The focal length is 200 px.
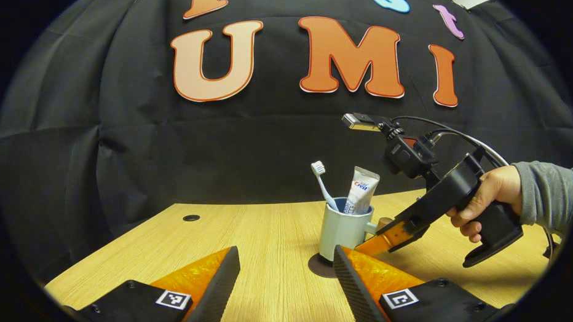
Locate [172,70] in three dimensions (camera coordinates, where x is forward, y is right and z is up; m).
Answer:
(0.509, -0.378, 0.344)

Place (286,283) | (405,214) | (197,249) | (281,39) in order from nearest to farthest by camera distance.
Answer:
(405,214)
(286,283)
(197,249)
(281,39)

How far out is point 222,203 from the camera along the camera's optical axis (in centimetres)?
63.2

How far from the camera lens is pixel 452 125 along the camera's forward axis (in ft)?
1.990

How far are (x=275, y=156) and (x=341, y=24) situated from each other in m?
0.576

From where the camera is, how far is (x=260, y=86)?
21.37 inches

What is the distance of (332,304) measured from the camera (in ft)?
0.680

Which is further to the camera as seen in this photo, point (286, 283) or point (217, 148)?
point (217, 148)

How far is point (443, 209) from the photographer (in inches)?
6.30

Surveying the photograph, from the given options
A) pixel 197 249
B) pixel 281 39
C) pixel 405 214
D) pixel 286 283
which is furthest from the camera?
pixel 281 39

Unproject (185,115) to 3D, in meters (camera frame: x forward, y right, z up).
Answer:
(0.552, -0.320, 0.164)

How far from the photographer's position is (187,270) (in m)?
0.093

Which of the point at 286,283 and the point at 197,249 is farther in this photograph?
the point at 197,249

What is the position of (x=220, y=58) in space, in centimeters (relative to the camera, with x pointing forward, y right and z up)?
(50.8, -20.4, 36.0)

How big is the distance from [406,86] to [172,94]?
812 millimetres

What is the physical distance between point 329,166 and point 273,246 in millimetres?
342

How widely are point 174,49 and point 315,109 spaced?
54.2 cm

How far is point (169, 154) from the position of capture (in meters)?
0.573

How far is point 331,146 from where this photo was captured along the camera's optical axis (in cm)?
60.7

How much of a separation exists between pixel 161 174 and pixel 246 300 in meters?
0.551

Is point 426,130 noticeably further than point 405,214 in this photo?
Yes

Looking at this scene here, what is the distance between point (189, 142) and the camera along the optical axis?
1.873 feet

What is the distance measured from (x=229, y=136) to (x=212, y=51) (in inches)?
12.68
